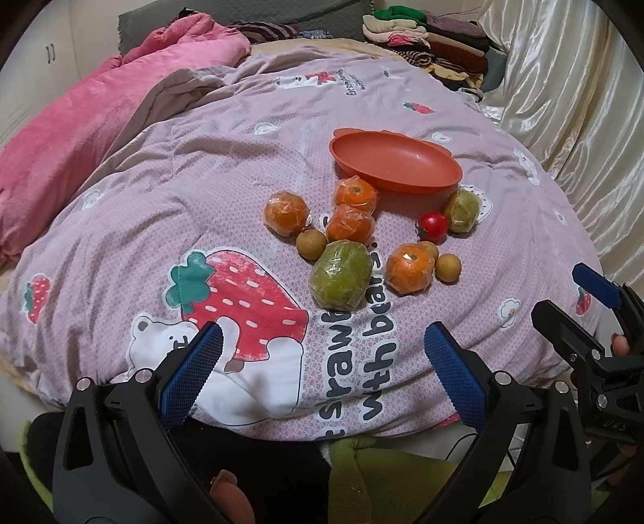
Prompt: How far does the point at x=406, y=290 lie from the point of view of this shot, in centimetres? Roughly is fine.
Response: About 19 cm from the camera.

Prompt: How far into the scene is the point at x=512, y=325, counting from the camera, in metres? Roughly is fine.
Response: I'd estimate 0.18 m.

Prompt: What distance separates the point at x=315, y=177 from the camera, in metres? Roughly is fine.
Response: Close to 0.26 m.

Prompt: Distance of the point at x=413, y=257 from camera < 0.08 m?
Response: No

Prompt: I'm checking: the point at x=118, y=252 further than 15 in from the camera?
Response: No

